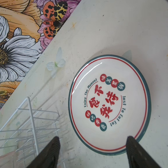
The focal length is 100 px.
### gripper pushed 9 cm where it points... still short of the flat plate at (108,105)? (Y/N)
Y

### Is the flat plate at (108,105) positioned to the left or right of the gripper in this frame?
Easy: right.

